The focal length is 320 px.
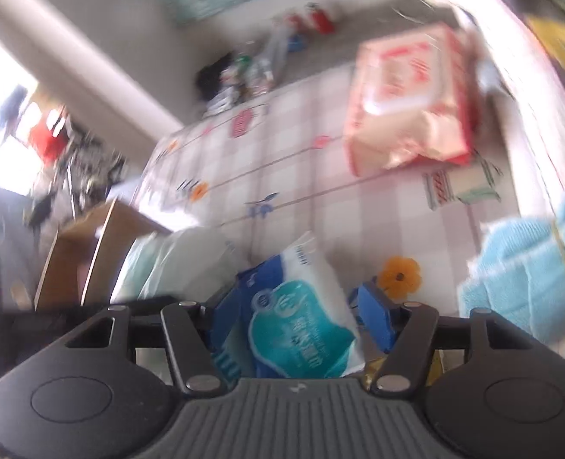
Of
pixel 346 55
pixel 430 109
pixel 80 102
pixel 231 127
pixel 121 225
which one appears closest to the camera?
pixel 430 109

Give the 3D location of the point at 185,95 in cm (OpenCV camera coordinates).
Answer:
(-65.4, -88.2, 195.1)

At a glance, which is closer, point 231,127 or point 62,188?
point 231,127

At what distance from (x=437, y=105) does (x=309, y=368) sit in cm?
23.5

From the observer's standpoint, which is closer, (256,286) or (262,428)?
(262,428)

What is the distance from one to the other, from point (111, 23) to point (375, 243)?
6.710 ft

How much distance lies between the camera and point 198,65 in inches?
81.15

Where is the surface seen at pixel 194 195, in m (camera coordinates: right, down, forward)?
(-0.137, -0.053, 0.493)

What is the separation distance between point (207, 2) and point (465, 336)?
2.259 metres

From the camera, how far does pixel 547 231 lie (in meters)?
0.130

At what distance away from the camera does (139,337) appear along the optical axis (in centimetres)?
8.2

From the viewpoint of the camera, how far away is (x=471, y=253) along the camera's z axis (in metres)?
0.217

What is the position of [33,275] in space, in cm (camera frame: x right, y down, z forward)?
(-230.6, 44.5, 231.9)

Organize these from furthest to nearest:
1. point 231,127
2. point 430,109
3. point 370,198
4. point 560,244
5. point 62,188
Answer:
point 62,188, point 231,127, point 370,198, point 430,109, point 560,244

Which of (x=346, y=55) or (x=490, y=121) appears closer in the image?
(x=490, y=121)

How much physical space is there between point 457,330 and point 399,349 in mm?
21

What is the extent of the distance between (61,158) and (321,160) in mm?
2636

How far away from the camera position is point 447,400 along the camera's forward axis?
0.163 ft

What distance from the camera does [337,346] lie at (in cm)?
22.7

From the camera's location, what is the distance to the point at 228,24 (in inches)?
72.25

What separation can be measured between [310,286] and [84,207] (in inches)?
105.07

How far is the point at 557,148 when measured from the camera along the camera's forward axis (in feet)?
0.461

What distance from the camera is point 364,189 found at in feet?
1.000
